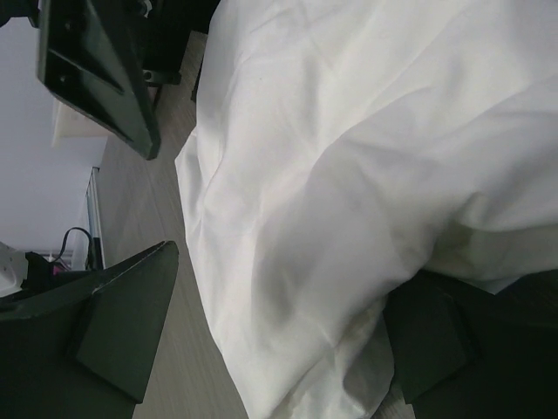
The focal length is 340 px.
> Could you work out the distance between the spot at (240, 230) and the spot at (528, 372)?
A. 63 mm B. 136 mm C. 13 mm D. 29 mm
B
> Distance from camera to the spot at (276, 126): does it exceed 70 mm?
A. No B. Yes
B
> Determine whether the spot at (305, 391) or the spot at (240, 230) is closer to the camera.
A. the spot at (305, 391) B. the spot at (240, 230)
A
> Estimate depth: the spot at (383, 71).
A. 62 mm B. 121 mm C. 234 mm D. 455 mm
B
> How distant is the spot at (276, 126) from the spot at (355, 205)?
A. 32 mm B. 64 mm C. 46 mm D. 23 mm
B
